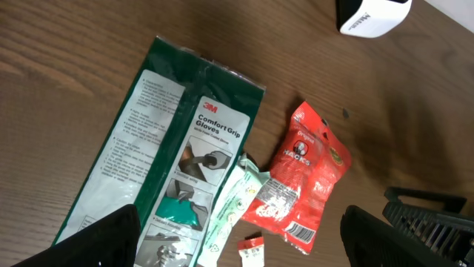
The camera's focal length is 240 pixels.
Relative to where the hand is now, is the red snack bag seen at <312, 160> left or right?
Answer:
Right
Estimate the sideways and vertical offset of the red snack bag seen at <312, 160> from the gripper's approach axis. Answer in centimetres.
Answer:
Right by 8.9 cm, down by 8.3 cm
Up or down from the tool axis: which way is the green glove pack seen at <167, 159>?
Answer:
Down
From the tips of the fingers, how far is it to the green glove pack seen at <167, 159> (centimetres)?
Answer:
16.9 cm
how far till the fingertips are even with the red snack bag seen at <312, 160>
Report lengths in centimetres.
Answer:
17.4 cm
